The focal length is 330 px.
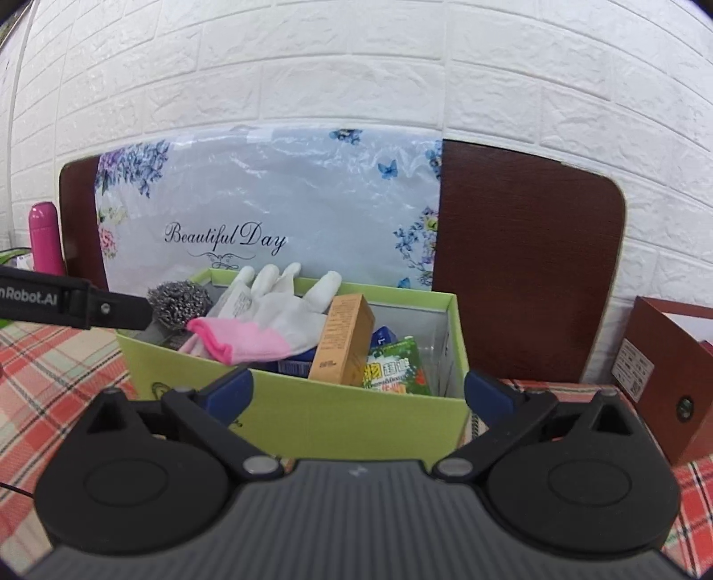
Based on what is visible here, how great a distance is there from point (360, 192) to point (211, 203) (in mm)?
170

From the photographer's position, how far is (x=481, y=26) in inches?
9.55

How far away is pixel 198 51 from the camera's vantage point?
0.982ft

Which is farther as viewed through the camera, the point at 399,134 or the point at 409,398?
the point at 399,134

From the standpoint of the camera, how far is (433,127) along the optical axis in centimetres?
29.4

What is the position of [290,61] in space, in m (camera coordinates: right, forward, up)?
(-0.074, 0.292, 0.249)

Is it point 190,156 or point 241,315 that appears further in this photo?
point 190,156

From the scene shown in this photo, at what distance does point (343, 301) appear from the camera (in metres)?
0.248

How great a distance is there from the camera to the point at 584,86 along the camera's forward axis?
239 millimetres

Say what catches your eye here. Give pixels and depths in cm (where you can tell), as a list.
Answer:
- brown box (669, 379)
- gold carton (343, 344): 21.8 cm
- glove (268, 317): 25.2 cm
- scrubber (178, 304): 26.3 cm

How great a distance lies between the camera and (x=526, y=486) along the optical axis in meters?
0.046

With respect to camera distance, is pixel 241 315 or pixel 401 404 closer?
pixel 401 404

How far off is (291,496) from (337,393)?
14.2 cm

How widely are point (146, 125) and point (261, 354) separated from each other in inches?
14.79

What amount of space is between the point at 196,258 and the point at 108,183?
0.199 m

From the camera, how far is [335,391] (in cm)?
18.7

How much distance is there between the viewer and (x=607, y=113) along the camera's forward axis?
243mm

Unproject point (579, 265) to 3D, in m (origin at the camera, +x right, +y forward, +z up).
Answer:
(0.228, 0.285, 0.026)
